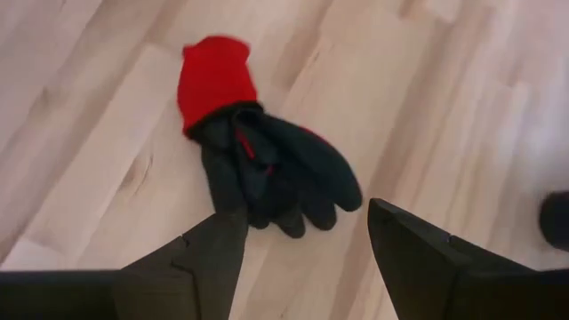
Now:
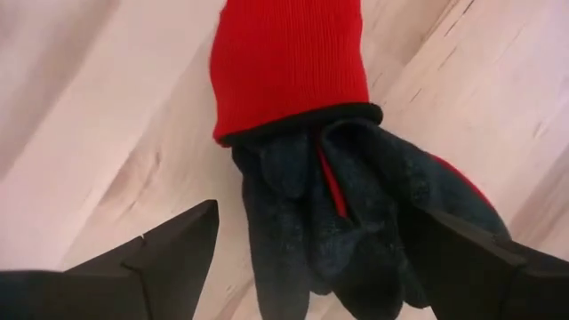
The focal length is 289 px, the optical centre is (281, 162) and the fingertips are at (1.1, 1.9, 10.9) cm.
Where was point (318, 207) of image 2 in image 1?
[240, 157]
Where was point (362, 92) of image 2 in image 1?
[250, 93]
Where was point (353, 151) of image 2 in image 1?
[254, 127]
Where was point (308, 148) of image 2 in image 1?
[227, 125]
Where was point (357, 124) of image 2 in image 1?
[250, 111]
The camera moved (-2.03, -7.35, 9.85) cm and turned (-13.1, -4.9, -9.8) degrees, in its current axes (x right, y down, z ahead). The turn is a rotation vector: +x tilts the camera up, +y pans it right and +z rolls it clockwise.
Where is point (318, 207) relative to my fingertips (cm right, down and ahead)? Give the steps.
Match in image 1: (240, 157)
Lens distortion: small
Without the rotation = (240, 157) rotated by (13.1, 4.9, 9.8) degrees = (271, 85)
Shift in y = 85 - 207 = -122 px
Pixels from centre = 85 - 162 = -77 px
Depth = (focal length * move down - pixels from centre * move ahead) / shift = (289 * (-7.35) - (-77) * 9.85) / (-122) = (-2124.15 - (-758.45)) / (-122) = -1365.7 / (-122) = 11.2 cm
Right of the camera = (x - centre x) * depth / focal length = (318 - 281) * 11.2 / 289 = 1.4 cm
Down from the camera = (y - centre y) * depth / focal length = (207 - 162) * 11.2 / 289 = 1.7 cm
From the fingertips = (right, down, depth) - fingertips = (1.4, 1.7, 11.2) - (1.1, 1.9, 10.9) = (0.3, -0.2, 0.3) cm
If I closed now, would that point be between the fingertips? yes
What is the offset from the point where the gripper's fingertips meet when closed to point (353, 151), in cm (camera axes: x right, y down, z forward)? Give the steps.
Match in image 1: (254, 127)
Lens distortion: small
Without the rotation = (254, 127) rotated by (13.1, 4.9, 9.8) degrees = (291, 55)
Shift in y = 55 - 151 = -96 px
Pixels from centre = 55 - 162 = -107 px
Depth = (focal length * move down - pixels from centre * move ahead) / shift = (289 * (-7.35) - (-107) * 9.85) / (-96) = (-2124.15 - (-1053.95)) / (-96) = -1070.2 / (-96) = 11.1 cm
Right of the camera = (x - centre x) * depth / focal length = (353 - 281) * 11.1 / 289 = 2.8 cm
Down from the camera = (y - centre y) * depth / focal length = (151 - 162) * 11.1 / 289 = -0.4 cm
From the fingertips = (right, down, depth) - fingertips = (2.8, -0.4, 11.1) - (1.1, 1.9, 10.9) = (1.7, -2.3, 0.2) cm
If I closed now, would that point be between the fingertips? no
